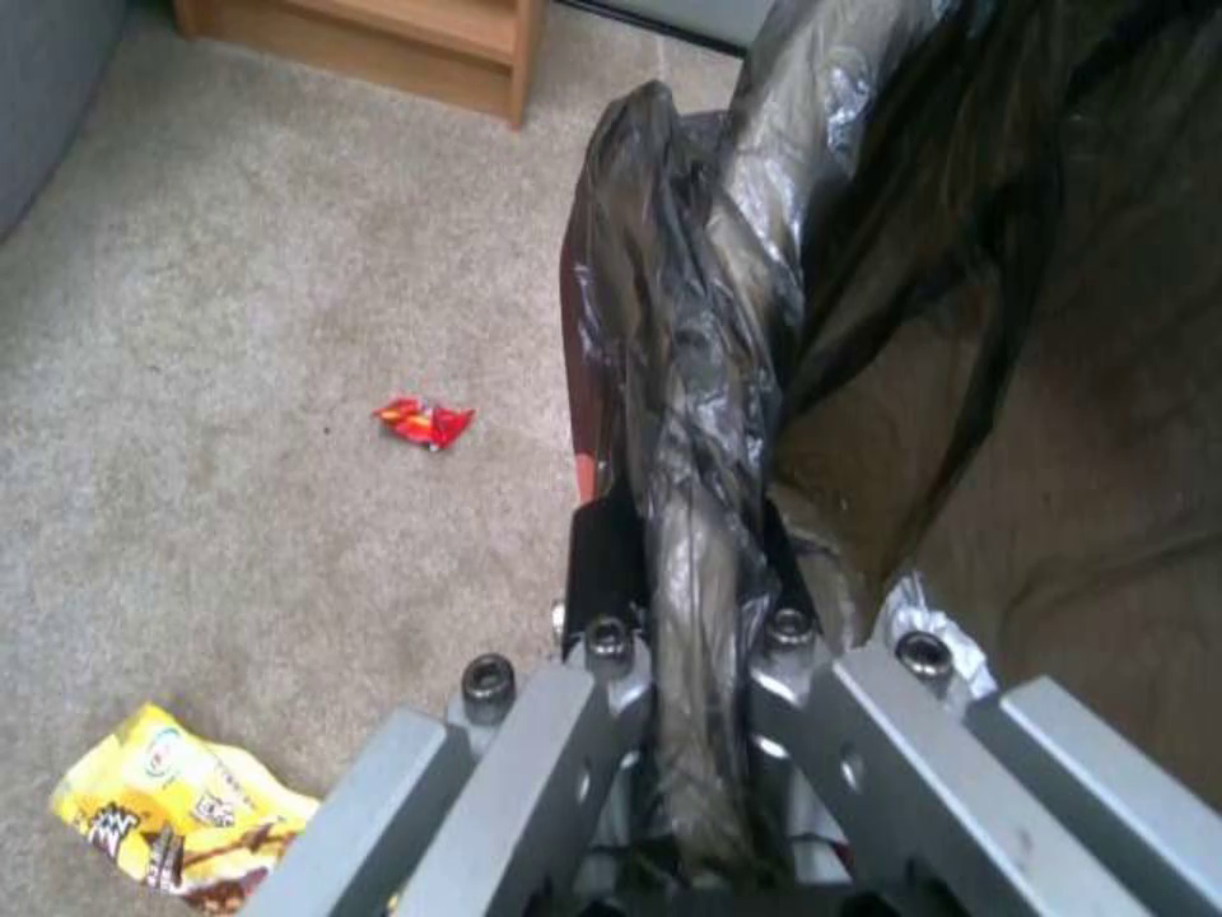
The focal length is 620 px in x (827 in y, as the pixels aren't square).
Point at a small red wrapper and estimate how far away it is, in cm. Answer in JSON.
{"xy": [424, 420], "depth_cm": 52.0}
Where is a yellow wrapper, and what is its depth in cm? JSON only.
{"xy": [178, 811], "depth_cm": 35.6}
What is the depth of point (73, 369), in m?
0.488
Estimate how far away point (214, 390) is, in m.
0.509
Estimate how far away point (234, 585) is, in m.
0.436
